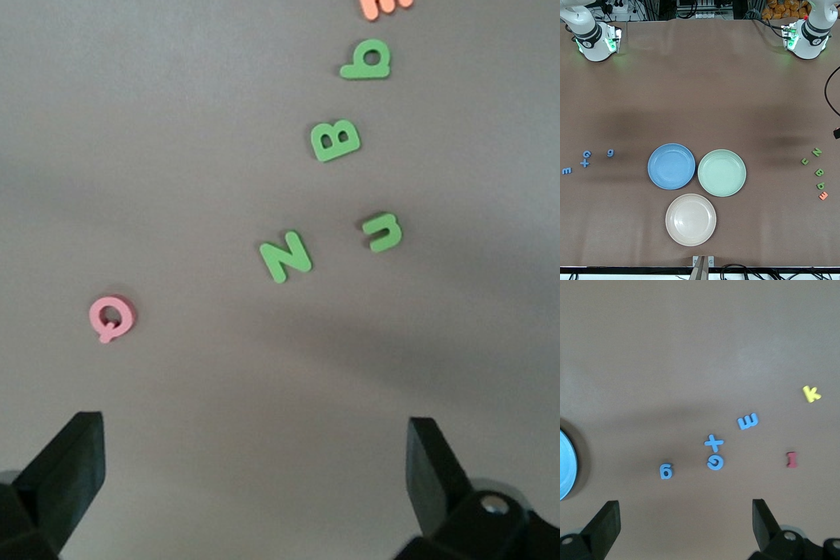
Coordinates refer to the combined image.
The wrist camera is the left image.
**Where along the depth axis is the pink letter at (108, 315), counting from the camera, in mm? Just the number.**
397

**left or right for the pink letter at (108, 315)**
left

